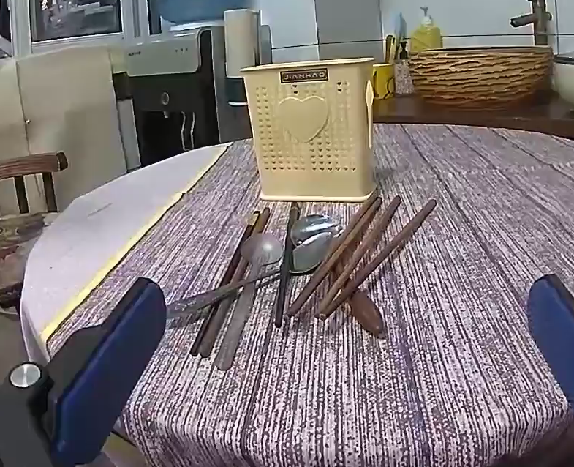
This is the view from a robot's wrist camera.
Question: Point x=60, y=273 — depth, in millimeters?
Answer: 392 mm.

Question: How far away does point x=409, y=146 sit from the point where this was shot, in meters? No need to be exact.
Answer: 0.70 m.

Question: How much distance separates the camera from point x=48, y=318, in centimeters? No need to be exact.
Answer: 32 cm.

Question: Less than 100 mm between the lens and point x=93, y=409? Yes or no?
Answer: Yes.

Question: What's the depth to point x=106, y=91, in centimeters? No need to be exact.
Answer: 116 cm.

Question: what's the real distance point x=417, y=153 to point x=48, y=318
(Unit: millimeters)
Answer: 542 mm.

